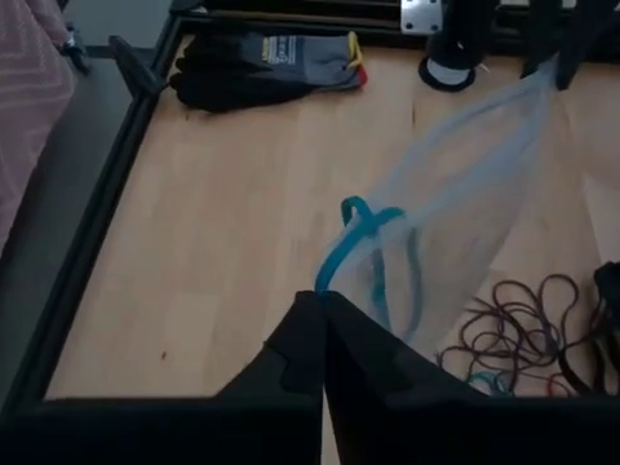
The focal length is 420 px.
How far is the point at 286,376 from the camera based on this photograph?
2.47 inches

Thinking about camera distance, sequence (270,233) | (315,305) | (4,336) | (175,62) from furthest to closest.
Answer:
(4,336) > (175,62) > (270,233) > (315,305)

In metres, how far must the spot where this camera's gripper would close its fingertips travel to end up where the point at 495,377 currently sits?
0.294

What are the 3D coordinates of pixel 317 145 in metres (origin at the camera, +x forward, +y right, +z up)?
(0.460, 0.007, 0.095)

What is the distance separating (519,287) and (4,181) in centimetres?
119.2

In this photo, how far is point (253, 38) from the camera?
0.512 metres

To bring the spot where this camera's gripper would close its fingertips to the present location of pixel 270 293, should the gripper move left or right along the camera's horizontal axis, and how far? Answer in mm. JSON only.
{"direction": "left", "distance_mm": 40}

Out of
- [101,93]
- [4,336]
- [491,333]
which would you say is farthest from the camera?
[101,93]

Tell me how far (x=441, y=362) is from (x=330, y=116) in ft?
0.938

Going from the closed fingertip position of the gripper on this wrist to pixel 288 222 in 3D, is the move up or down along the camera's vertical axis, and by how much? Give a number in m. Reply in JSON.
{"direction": "up", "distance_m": 0.029}

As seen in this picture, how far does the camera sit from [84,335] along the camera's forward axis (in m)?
0.353

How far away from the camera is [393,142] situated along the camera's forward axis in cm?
46.4

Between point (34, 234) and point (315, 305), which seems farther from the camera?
point (34, 234)

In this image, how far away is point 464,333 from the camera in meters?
0.364

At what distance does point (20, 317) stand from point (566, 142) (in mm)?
1195

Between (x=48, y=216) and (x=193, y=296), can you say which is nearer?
(x=193, y=296)

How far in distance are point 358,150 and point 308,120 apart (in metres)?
0.070

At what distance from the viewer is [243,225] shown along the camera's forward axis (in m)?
0.410

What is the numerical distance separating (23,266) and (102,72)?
0.785m

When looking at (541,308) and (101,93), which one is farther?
(101,93)

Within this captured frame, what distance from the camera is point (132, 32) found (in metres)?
1.652

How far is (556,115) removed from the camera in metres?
0.487

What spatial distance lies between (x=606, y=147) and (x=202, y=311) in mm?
455

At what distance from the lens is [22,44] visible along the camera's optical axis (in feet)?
3.223

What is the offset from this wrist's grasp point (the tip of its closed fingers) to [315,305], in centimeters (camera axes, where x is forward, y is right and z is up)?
(-1.4, -0.2, 0.3)

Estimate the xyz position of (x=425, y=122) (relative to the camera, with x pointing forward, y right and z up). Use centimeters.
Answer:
(47.9, 12.9, 12.4)

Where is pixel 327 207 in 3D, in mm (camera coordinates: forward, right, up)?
(422, 17, 25)
